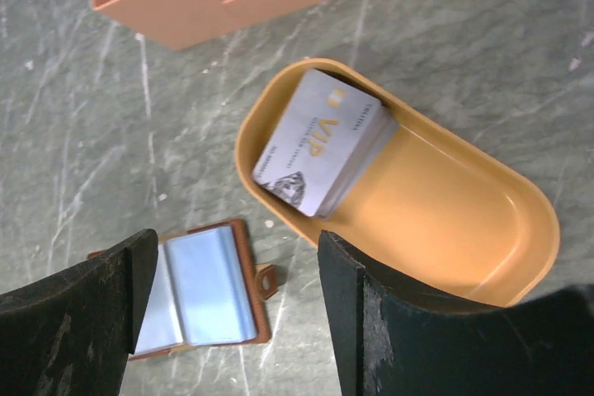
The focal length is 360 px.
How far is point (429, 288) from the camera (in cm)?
8.4
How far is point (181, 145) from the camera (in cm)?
32.9
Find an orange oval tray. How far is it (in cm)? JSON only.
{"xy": [444, 214], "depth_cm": 23.1}
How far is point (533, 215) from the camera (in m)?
0.196
